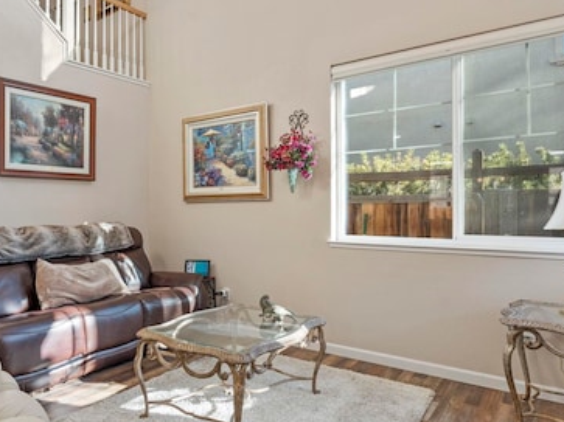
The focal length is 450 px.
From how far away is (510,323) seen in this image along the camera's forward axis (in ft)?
8.34

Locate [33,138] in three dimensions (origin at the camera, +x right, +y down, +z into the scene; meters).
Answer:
(-2.14, -0.62, 3.59)

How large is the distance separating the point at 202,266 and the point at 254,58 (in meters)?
1.98

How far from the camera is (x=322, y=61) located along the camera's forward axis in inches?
148

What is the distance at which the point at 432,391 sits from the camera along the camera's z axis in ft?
10.1

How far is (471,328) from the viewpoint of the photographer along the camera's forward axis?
3.26 m

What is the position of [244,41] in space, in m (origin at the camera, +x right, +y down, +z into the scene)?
(-0.36, -1.55, 4.13)

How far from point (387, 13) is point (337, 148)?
1038mm

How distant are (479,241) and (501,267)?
0.72ft

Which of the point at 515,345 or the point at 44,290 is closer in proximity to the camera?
the point at 515,345

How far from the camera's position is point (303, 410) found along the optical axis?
2.66 metres

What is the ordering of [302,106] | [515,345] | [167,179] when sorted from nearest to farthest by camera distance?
[515,345], [302,106], [167,179]

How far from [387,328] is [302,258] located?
0.83 meters

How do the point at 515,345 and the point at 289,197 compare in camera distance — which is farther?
the point at 289,197

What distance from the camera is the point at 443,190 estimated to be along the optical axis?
11.4 feet

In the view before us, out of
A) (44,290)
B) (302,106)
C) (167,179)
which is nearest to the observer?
(44,290)

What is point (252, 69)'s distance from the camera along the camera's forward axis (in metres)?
4.09

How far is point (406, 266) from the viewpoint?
3.47 m

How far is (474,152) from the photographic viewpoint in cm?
335

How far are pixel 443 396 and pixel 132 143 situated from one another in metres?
3.53

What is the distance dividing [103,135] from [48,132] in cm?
62

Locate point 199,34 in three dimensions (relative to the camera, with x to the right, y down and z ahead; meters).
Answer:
(-0.84, -1.76, 4.43)

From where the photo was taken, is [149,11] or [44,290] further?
[149,11]
